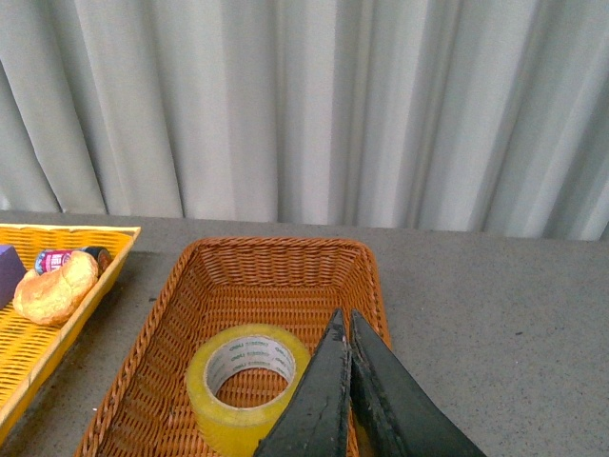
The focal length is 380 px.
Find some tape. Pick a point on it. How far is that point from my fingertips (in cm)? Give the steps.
Where the fingertips would meet: at (334, 318), depth ≈ 10.0 cm
Tape: at (233, 430), depth ≈ 28.6 cm
Forward = object depth - fingertip depth = 28.6 - 10.0 = 18.6 cm
Right of the fingertips ≈ -6.2 cm
Down from the fingertips ≈ 12.7 cm
Straight-line distance = √(forward² + right² + down²) = √(18.6² + (-6.2)² + 12.7²) = 23.4 cm
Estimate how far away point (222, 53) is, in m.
0.514
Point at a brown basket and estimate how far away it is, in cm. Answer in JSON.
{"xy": [288, 283], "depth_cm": 50.5}
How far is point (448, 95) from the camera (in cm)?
58.5
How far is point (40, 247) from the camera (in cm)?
54.1
